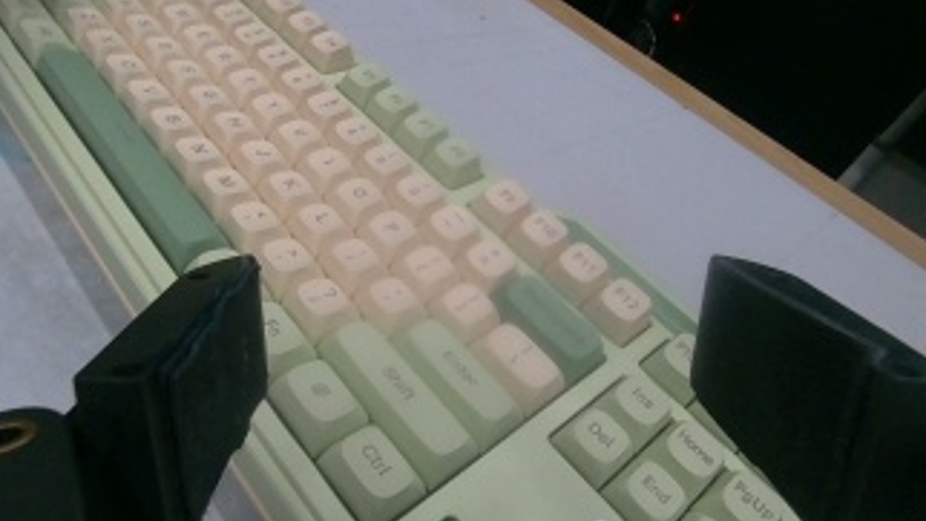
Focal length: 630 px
### From the camera's view, would pushing the green space bar at [171, 214] on its left side make it slide toward the Ctrl key at [369, 473]?
Yes.

### Would shifting the green space bar at [171, 214] a little to the right in the picture bring it closer to the Ctrl key at [369, 473] there?
Yes.

### Sorting the Ctrl key at [369, 473] and the green space bar at [171, 214] by pixel row counted from the top, largest first, which ends up first in the list: the Ctrl key at [369, 473] or the green space bar at [171, 214]?
The Ctrl key.

